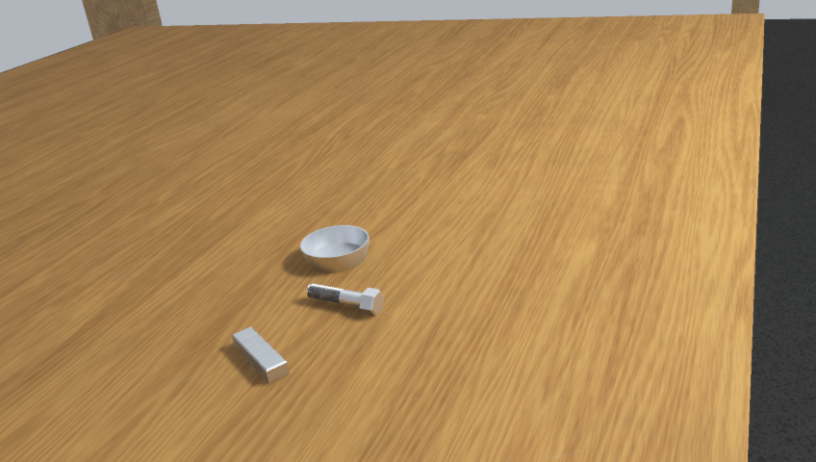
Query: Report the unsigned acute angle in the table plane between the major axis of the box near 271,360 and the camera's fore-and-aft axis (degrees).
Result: approximately 32 deg
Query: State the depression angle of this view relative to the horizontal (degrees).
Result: approximately 27 deg
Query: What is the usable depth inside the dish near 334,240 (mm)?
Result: approximately 13 millimetres
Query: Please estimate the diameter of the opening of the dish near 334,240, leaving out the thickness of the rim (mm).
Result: approximately 49 millimetres
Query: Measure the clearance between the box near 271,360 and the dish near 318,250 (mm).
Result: approximately 83 millimetres
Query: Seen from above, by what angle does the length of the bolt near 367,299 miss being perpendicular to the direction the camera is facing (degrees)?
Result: approximately 27 deg
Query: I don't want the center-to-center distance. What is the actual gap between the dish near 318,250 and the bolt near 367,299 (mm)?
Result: approximately 28 millimetres
